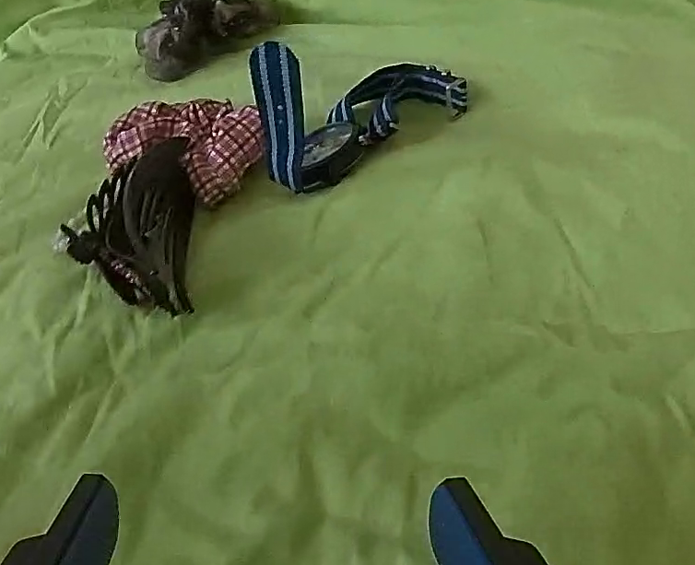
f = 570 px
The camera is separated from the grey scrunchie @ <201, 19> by 367mm.
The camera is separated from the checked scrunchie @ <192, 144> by 264mm.
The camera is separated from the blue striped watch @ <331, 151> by 258mm.
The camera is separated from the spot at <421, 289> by 207mm.
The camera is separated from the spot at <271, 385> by 186mm.
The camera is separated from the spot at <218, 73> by 363mm.
